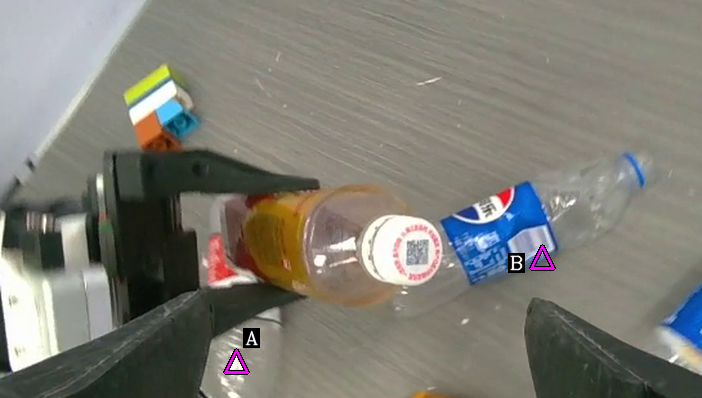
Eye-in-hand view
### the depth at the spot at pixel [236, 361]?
47.1 centimetres

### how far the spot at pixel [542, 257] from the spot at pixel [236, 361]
26.9 centimetres

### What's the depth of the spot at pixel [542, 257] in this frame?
43.1 centimetres

